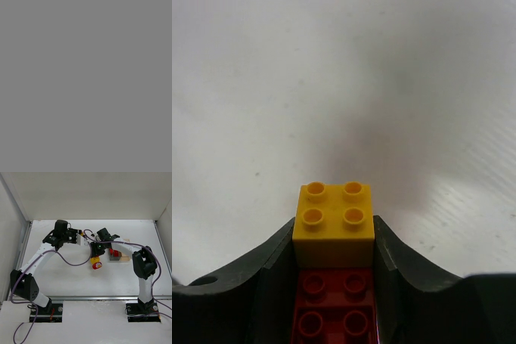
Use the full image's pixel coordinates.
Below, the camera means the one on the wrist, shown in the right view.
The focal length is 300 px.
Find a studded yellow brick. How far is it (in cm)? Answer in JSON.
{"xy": [333, 219], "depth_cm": 12.6}
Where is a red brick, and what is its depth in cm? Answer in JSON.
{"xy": [333, 312], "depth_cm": 11.6}
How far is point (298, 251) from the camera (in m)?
0.12
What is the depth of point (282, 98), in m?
0.19
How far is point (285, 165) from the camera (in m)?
0.21
